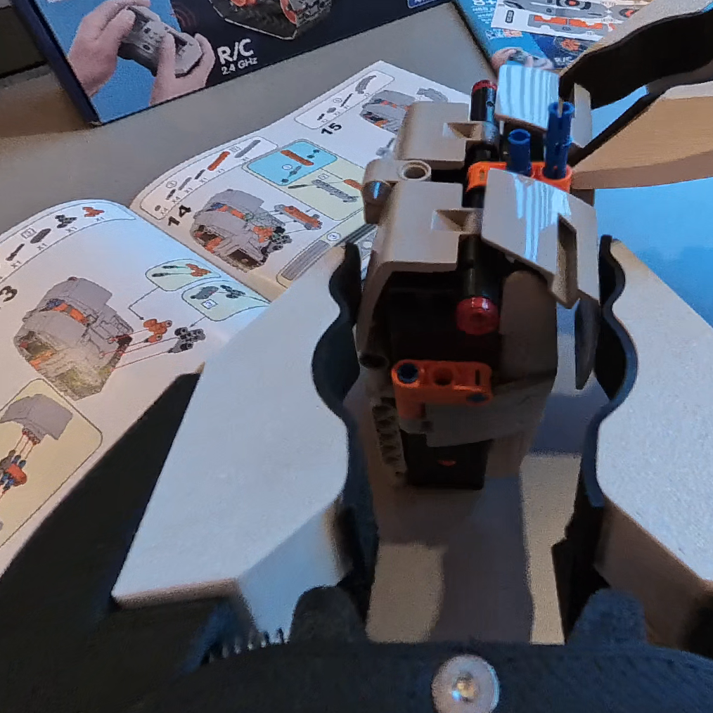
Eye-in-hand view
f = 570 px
Query: Point [548, 1] is how far from the camera? In centimetres, please. Tell me briefly.
Result: About 38.2 cm from the camera.
Query: Is point [622, 106] more in the foreground than point [279, 377]? Return a boolean.
Result: False
Query: What depth does the camera see point [93, 364] at? In centimetres, please. Tell me briefly.
Result: Its depth is about 23.0 cm.
Query: Please determine how far apart point [279, 377] and point [586, 95] are. In centimetres, please. Tell me briefly.
Result: approx 10.3 cm
Query: I need to know: is point [13, 305] nearer the camera than point [586, 95] is? Return a boolean.
Result: False
Query: For this image, determine the depth of point [308, 488]. In centimetres, please. Tell me briefly.
Result: Point [308, 488] sits about 7.9 cm away.
